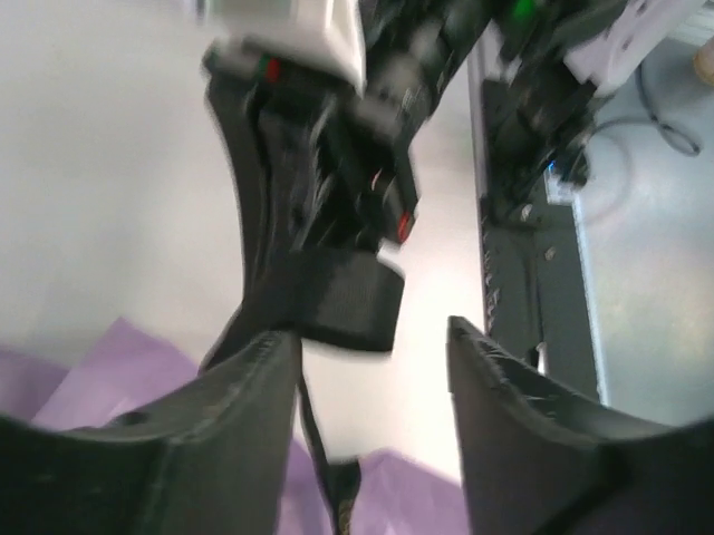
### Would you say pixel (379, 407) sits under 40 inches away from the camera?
yep

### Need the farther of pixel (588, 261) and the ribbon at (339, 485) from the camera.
pixel (588, 261)

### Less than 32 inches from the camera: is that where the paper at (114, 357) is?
yep

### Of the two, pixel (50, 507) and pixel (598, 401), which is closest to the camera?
pixel (50, 507)

